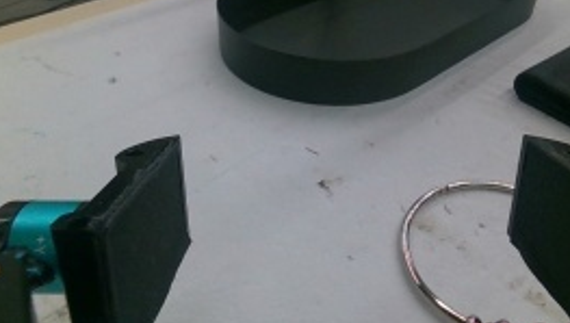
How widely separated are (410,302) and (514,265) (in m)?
0.050

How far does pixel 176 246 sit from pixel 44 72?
255 millimetres

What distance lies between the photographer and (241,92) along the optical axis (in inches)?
11.33

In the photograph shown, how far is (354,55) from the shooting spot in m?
0.320

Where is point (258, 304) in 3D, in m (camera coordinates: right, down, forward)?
(-0.010, 0.054, 0.178)

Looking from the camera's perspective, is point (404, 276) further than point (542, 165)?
Yes

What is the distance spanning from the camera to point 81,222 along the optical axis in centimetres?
7.0

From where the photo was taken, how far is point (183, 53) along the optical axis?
0.324 m

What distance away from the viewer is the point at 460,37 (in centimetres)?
29.8

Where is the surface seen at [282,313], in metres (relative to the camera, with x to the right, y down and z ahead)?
(-0.001, 0.056, 0.176)

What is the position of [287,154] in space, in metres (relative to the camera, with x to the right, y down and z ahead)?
(0.001, -0.003, 0.244)

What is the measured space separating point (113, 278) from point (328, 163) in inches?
6.91

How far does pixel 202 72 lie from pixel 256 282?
0.538ft

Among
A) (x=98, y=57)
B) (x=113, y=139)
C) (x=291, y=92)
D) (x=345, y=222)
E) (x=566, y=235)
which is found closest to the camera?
(x=566, y=235)

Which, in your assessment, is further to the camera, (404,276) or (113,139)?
(113,139)

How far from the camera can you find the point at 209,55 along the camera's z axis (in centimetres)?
32.1

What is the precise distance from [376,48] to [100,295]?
0.955 ft

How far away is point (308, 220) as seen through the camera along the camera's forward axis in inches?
8.26

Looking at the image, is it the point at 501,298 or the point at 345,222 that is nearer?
the point at 501,298

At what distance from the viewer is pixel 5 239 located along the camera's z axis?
3.10 inches

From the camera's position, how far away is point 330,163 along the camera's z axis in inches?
9.41

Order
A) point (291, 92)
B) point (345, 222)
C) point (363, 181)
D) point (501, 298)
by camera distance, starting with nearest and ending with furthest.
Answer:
1. point (501, 298)
2. point (345, 222)
3. point (363, 181)
4. point (291, 92)
